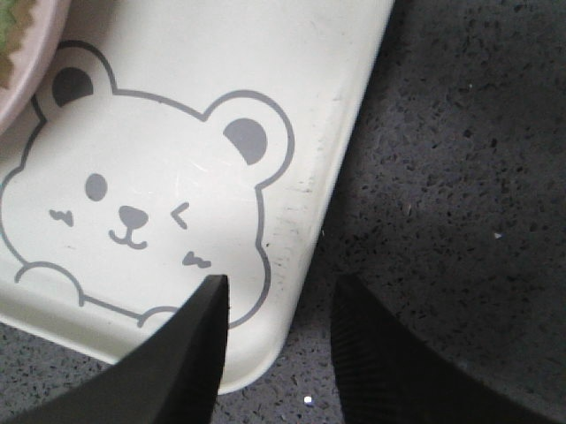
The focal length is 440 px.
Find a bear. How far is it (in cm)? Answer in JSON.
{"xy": [133, 196], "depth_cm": 16.7}
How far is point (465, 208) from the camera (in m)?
0.150
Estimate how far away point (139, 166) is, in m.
0.165
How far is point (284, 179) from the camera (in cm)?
15.6
